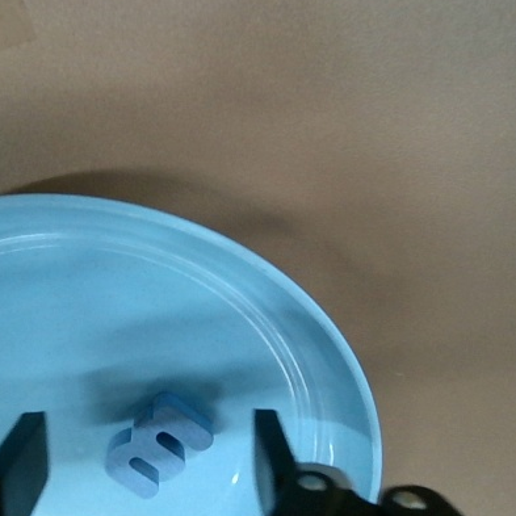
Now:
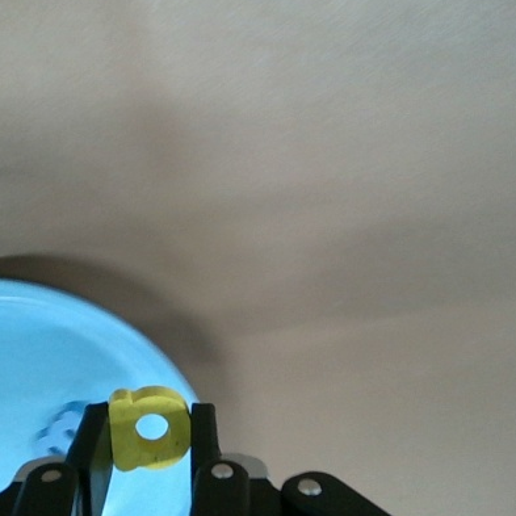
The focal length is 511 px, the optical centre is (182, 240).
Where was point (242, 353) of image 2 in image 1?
[411, 320]
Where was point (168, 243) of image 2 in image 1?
[329, 153]
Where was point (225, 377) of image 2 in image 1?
[383, 354]
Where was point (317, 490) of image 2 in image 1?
on the gripper
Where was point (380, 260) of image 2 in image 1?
out of view
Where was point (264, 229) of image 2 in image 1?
[469, 134]
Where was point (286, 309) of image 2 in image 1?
[482, 255]
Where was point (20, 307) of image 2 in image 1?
[102, 250]
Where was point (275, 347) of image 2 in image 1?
[457, 311]
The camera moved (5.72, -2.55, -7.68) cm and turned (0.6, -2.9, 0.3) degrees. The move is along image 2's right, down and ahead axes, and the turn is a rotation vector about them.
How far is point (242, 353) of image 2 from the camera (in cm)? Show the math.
Same point in image 1: (411, 320)
Lens distortion: small
With the camera's turn undone = (411, 320) rotated by (-0.6, 2.9, -0.3) degrees = (444, 326)
Shift in x = 444 - 242 = 202 px
Pixels from centre = 444 - 182 = 262 px
Depth = (focal length × move right - pixels from centre × move ahead) / shift = (511 × 5.72 - 262 × (-7.68)) / 202 = (2922.92 - (-2012.16)) / 202 = 4935.08 / 202 = 24.4 cm
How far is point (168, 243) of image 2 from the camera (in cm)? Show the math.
Same point in image 1: (329, 153)
Lens distortion: small
With the camera's turn undone = (329, 153) rotated by (-0.6, 2.9, -0.3) degrees = (357, 156)
Shift in x = 357 - 168 = 189 px
Pixels from centre = 357 - 182 = 175 px
Depth = (focal length × move right - pixels from centre × move ahead) / shift = (511 × 5.72 - 175 × (-7.68)) / 189 = (2922.92 - (-1344)) / 189 = 4266.92 / 189 = 22.6 cm
